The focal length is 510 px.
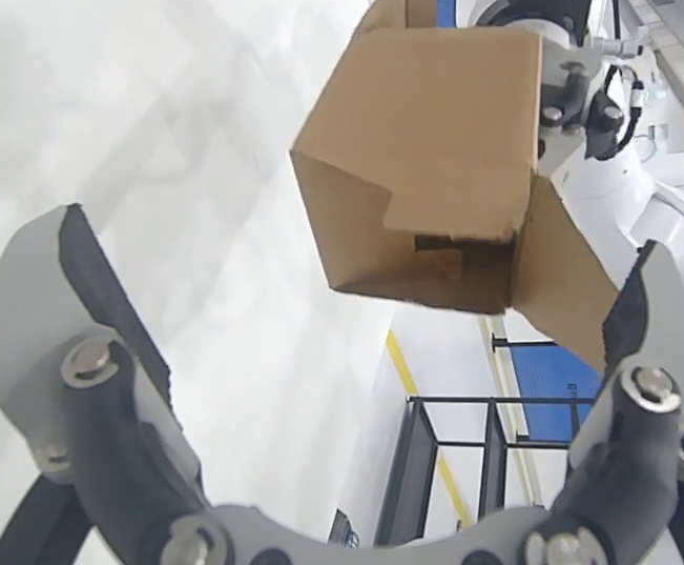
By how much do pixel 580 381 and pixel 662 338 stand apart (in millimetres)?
4204

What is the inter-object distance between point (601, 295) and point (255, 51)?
1.006 ft

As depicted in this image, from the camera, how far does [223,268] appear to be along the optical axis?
0.320 m

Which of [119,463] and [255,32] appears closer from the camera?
[119,463]

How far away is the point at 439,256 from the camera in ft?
0.668

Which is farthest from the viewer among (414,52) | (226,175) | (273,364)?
(273,364)

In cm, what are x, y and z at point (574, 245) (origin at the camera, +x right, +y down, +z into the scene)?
(7.0, -1.1, 14.7)

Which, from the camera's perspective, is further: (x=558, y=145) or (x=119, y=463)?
(x=558, y=145)

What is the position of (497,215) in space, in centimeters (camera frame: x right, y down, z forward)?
(4.6, -2.0, 14.4)

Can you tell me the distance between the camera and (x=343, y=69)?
0.612 feet

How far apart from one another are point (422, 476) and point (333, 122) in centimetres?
234.4

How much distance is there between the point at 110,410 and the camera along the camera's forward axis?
0.237 feet

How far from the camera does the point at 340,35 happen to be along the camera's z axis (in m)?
0.497

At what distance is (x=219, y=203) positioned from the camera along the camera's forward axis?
0.317 m

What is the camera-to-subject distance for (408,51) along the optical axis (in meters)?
0.188

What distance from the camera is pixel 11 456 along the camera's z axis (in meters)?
0.200

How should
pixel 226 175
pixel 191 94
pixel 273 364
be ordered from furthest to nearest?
pixel 273 364 → pixel 226 175 → pixel 191 94

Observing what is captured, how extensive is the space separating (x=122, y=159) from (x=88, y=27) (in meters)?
0.062

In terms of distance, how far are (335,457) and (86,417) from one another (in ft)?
1.376

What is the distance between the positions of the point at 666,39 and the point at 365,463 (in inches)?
255.26

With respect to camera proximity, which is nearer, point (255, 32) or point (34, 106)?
point (34, 106)

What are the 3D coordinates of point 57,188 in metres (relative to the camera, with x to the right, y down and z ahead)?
(-0.120, -0.039, 0.216)

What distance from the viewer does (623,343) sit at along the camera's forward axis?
0.097 m
